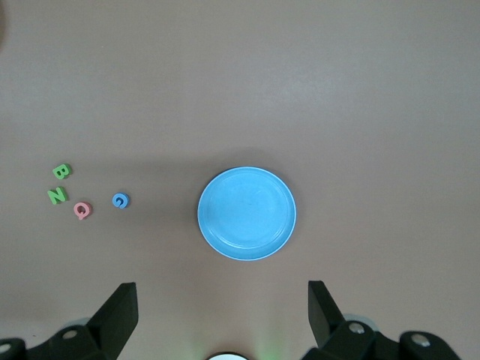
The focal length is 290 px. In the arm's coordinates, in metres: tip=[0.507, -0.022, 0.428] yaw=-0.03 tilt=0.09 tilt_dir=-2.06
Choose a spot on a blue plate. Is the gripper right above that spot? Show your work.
Blue plate: at (246, 212)
Where the gripper would land: (242, 170)
Error right in the picture ≈ 0.007 m
Error up in the picture ≈ -0.091 m
Picture right, in the arm's axes = (cos(yaw), sin(yaw)) = (cos(-0.03), sin(-0.03)) = (1.000, -0.030)
Picture up, in the arm's axes = (-sin(yaw), cos(yaw)) = (0.030, 1.000)
Move = error right * picture right + error up * picture up = 0.007 * (1.000, -0.030) + (-0.091) * (0.030, 1.000) = (0.004, -0.091) m
New position = tip + move = (0.507, -0.022) + (0.004, -0.091) = (0.511, -0.113) m
Length of the move = sqrt(0.004^2 + (-0.091)^2) = 0.091 m
Lined up (within 0.02 m)? 0.091 >= 0.02, so no
